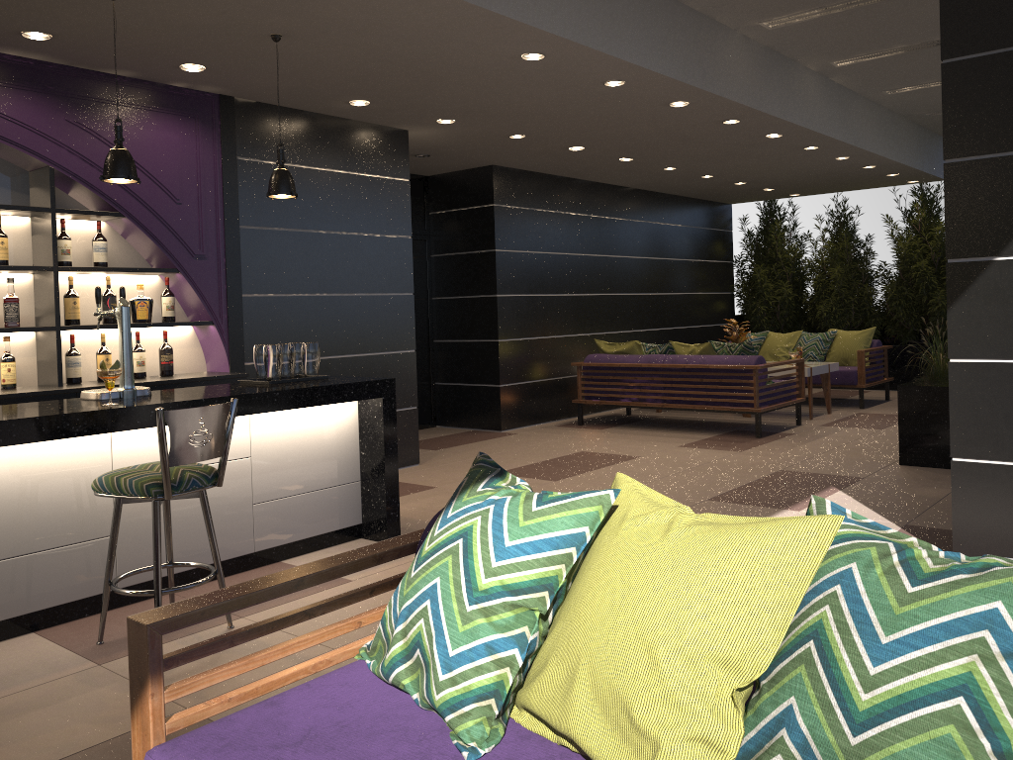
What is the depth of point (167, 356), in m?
5.618
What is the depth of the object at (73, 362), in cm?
521.6
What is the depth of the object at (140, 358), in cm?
553.1
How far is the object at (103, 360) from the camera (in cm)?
533.5
